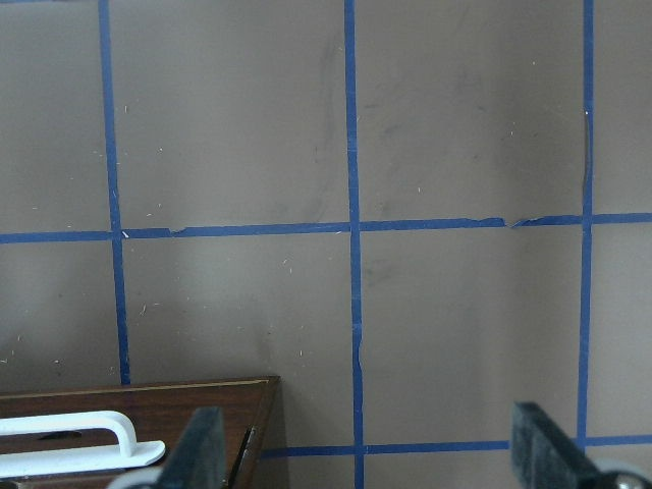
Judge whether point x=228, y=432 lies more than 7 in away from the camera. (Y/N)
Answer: Y
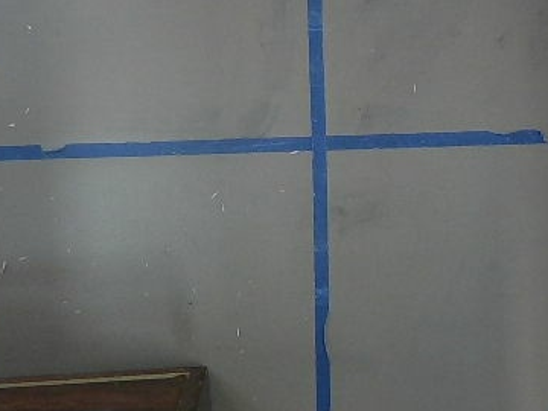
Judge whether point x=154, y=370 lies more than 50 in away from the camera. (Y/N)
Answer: N
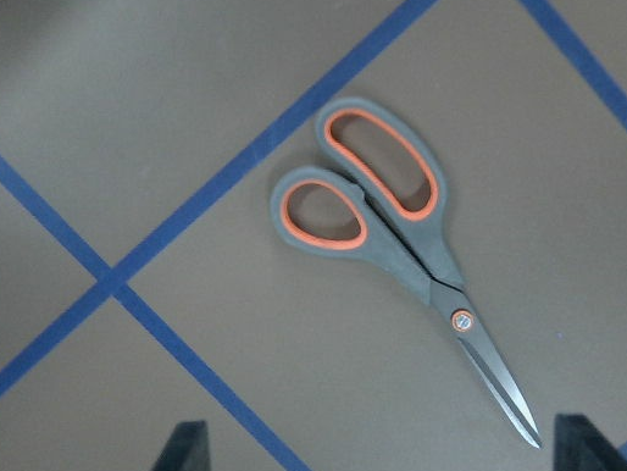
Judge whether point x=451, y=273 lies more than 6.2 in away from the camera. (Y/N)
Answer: Y
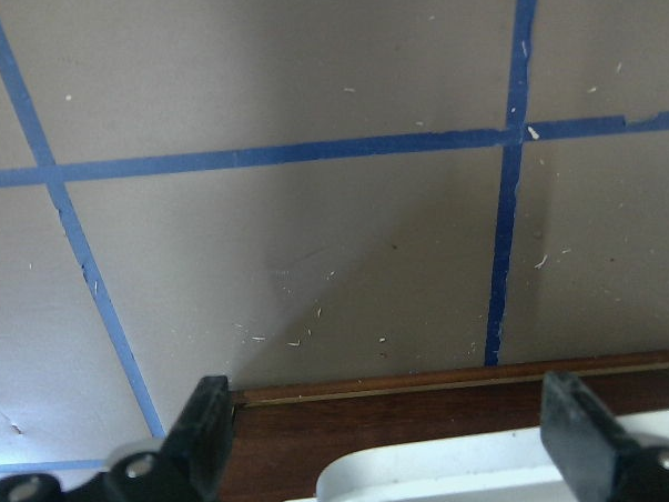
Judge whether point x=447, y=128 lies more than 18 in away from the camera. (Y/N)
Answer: N
